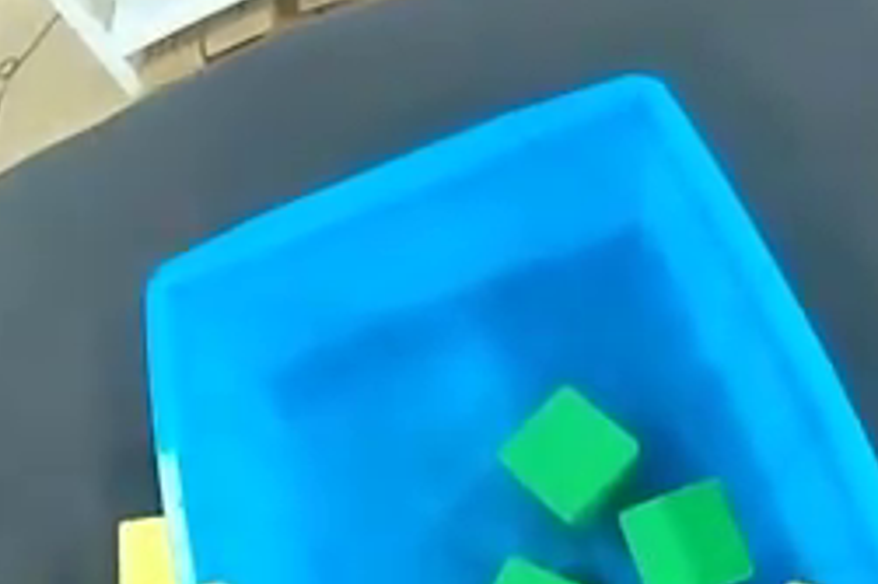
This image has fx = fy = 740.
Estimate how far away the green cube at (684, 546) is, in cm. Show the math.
Actual span ≈ 2.8 cm
Endpoints: (637, 564), (735, 527)
Span in the image = √((735 − 637)² + (564 − 527)²) = 105 px
Depth = focal length × actual span ÷ span in the image = 740 × 2.8 ÷ 105 = 19.7 cm
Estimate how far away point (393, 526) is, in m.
0.235
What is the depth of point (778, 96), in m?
0.285
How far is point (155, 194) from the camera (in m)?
0.325
